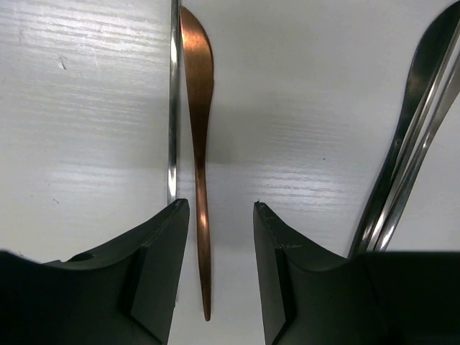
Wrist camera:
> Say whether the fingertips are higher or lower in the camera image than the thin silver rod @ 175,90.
Lower.
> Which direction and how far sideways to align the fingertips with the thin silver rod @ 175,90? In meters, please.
0.024 m to the left.
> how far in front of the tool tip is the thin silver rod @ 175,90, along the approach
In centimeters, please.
4.9 cm.
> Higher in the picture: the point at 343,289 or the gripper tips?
The gripper tips.
